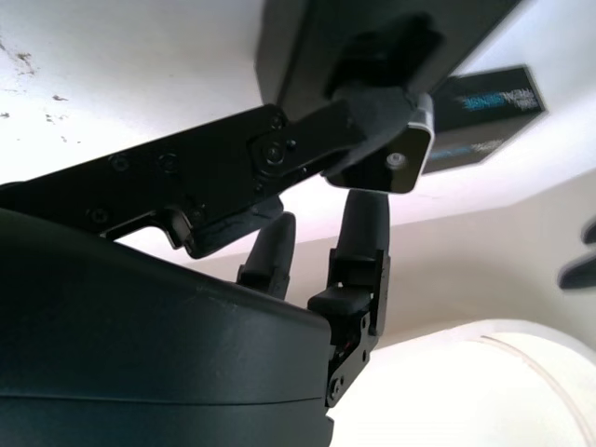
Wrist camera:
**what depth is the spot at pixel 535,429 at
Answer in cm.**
98.4 centimetres

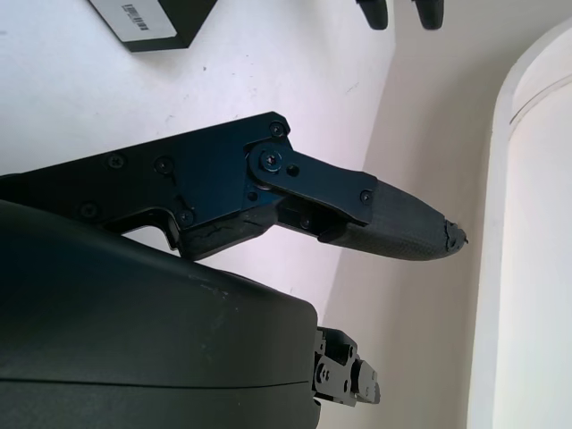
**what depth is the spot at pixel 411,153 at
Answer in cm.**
94.9 centimetres

